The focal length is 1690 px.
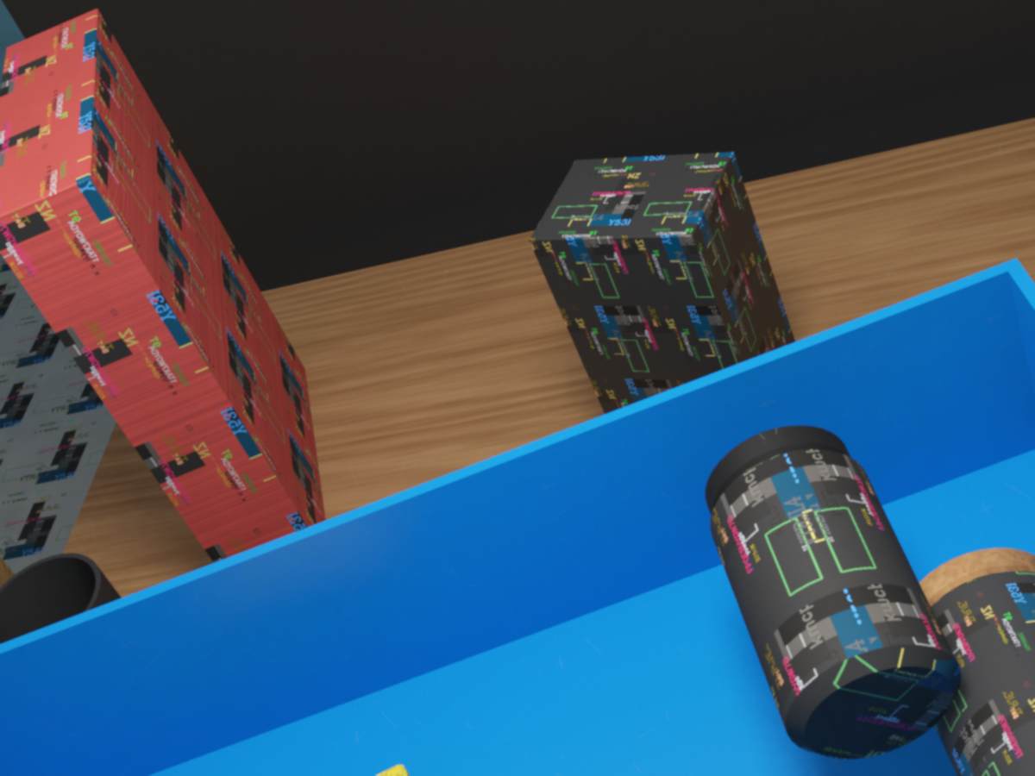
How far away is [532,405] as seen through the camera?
103.1cm

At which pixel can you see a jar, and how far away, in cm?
[828,596], 67.4 cm

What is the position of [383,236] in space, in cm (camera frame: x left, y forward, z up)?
(10.0, 126.4, 11.3)

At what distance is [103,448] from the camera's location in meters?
2.530

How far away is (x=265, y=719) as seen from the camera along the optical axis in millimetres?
897

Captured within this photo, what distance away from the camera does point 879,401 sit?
0.826 meters

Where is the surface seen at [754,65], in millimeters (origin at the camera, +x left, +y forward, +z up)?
(-158, 1131, 216)

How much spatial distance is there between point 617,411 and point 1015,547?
20.4 cm

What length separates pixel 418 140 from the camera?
1.201 m

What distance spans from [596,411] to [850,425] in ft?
0.688

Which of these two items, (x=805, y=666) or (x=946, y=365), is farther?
(x=946, y=365)

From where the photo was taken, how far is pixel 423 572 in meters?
0.849

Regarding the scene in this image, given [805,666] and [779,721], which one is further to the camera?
[779,721]

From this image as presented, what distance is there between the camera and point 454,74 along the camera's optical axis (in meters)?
1.161

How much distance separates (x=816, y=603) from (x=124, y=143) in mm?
457

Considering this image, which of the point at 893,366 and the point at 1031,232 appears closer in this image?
the point at 893,366

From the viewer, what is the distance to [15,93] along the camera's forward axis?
91.8 centimetres

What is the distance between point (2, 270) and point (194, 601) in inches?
93.55
